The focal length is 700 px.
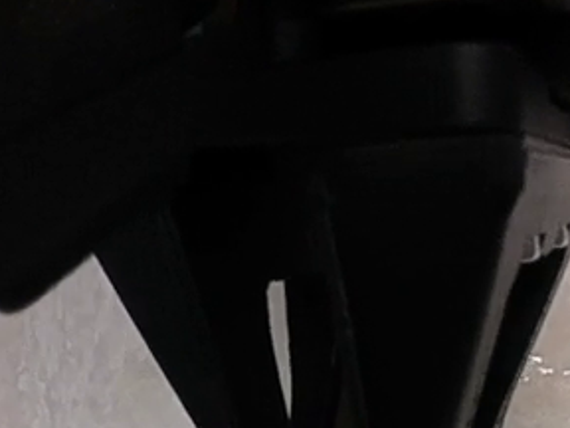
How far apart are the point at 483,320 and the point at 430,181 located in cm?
1.7

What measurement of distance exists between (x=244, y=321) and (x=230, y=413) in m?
0.014

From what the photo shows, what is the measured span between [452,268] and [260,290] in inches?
1.54

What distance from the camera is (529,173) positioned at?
0.225ft

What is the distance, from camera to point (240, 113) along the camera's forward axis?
0.259ft

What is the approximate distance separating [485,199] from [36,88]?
0.047 meters

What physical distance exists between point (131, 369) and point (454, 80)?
375mm

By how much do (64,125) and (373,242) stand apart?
0.148ft

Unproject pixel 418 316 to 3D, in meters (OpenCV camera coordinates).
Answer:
(0.015, 0.011, 0.076)

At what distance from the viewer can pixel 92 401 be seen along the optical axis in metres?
0.428

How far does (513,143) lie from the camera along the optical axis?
0.066 metres

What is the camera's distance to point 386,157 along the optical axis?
0.072 meters

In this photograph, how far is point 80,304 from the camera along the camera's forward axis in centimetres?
45.7

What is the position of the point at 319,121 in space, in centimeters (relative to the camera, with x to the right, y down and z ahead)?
(0.4, -1.0, 7.4)

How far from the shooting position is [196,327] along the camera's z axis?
97mm

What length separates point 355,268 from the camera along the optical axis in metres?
0.077

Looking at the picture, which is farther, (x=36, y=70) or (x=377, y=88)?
(x=377, y=88)

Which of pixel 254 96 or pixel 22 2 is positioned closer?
pixel 22 2

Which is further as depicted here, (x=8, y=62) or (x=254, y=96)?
(x=254, y=96)

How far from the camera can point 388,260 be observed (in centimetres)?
7.5

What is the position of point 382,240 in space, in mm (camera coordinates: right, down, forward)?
(10, 3, 75)
